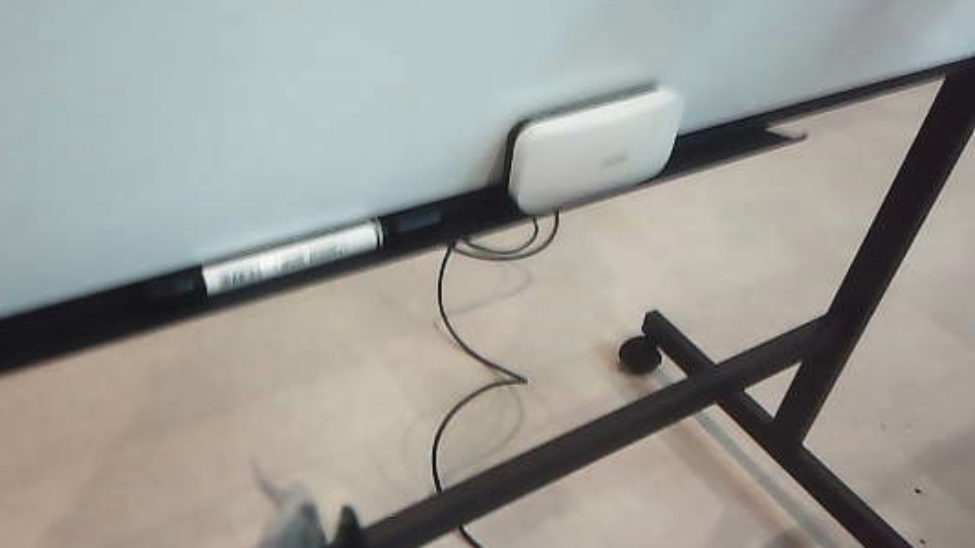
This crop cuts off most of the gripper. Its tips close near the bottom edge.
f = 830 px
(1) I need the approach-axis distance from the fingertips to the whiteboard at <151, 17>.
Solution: about 295 mm
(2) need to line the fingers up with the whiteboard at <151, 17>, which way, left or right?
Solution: left
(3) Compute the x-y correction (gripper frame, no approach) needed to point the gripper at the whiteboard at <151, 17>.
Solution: left: 105 mm, down: 27 mm
